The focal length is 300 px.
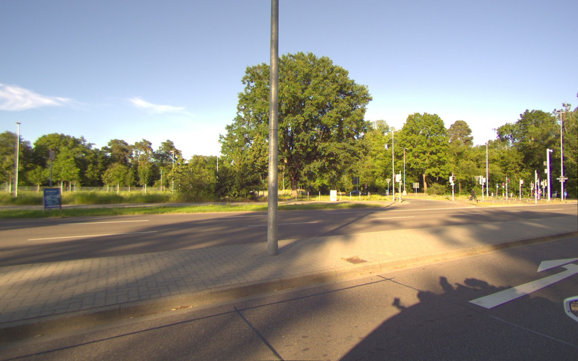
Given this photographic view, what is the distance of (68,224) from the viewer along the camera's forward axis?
9890mm

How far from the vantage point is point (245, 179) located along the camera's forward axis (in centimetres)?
2672

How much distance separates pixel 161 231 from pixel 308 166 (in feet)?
115

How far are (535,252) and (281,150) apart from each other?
33.7 m

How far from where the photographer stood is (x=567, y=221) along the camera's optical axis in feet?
37.3

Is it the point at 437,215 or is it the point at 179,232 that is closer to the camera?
the point at 179,232

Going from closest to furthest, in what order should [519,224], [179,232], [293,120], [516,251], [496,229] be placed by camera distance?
[516,251]
[179,232]
[496,229]
[519,224]
[293,120]

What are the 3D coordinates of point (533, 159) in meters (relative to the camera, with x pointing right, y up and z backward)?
(59.64, 5.55, -72.98)

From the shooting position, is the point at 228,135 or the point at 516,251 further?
the point at 228,135

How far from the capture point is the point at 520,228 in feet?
30.7

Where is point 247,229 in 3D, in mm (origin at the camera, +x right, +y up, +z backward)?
(-1352, -1389, -9226)

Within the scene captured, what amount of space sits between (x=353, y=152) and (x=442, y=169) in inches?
1806

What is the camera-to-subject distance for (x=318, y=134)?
4160 centimetres

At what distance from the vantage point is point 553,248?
7.08 m

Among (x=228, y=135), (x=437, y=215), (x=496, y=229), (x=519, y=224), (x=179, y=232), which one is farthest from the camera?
(x=228, y=135)

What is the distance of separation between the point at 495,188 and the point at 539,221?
77468mm

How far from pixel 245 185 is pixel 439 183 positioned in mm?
63579

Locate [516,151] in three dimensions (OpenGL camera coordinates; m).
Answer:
(57.27, 7.69, -75.41)

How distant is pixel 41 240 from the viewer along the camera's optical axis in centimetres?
703

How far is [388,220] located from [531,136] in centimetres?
9129

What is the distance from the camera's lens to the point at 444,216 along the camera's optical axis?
13976mm

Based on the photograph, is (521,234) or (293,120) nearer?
(521,234)

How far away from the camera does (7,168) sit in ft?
147
